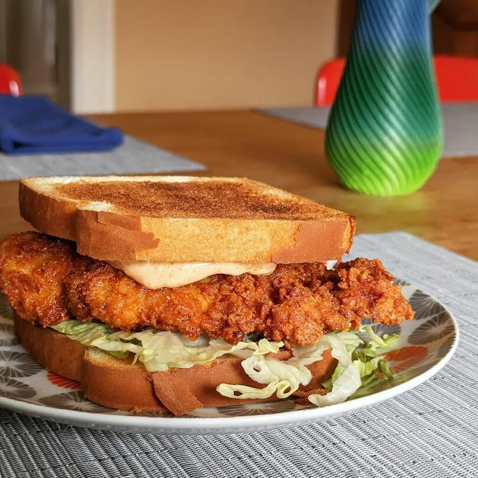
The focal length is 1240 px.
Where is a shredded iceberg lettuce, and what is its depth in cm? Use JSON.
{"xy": [253, 358], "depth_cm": 44.6}
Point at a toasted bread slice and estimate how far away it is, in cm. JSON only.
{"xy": [186, 220], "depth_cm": 46.2}
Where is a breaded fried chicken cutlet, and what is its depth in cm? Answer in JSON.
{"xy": [193, 292], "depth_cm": 47.0}
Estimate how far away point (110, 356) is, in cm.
45.5
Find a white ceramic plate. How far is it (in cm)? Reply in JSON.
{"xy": [22, 385], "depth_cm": 46.9}
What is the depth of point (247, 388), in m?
0.44
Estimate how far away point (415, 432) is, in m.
0.45
